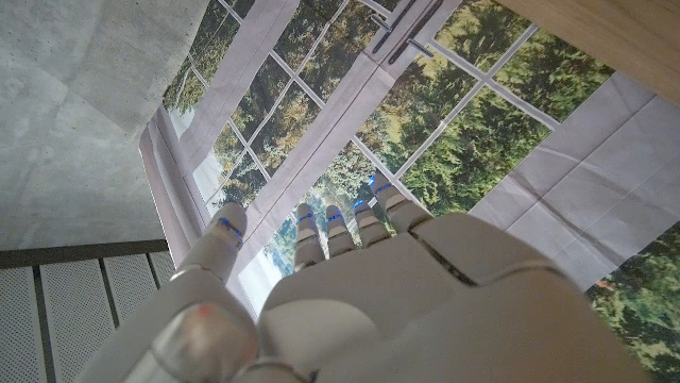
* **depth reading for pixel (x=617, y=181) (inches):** 11.7
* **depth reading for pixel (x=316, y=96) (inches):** 20.9
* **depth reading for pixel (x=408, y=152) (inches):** 16.5
